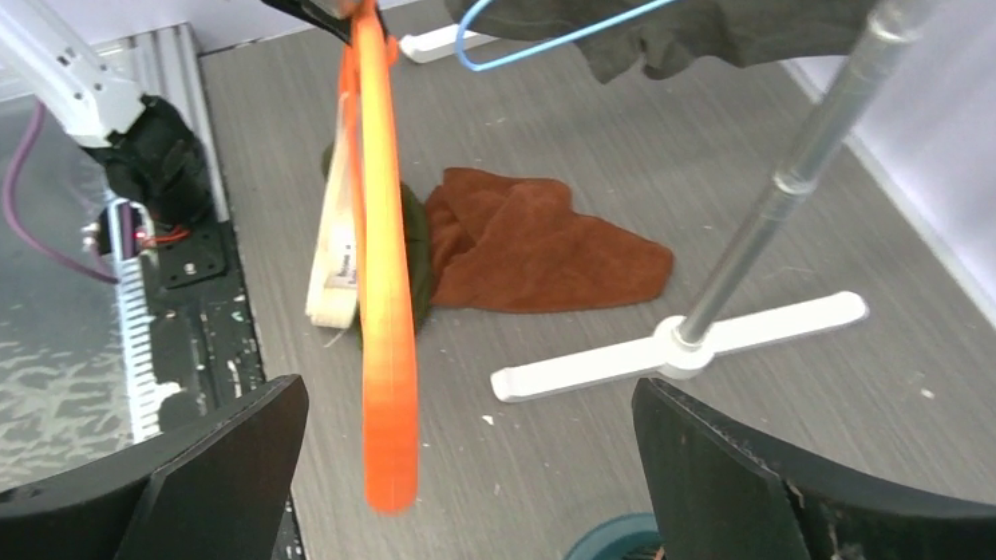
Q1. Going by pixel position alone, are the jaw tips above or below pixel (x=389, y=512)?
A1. In the image, the jaw tips are above pixel (x=389, y=512).

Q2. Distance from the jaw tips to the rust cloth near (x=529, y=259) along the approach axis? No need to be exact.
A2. Estimated 33 centimeters.

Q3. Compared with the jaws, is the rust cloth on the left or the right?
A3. It's right for the rust cloth.

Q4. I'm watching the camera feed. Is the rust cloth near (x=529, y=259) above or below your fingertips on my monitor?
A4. The rust cloth near (x=529, y=259) appears above the fingertips in the frame.

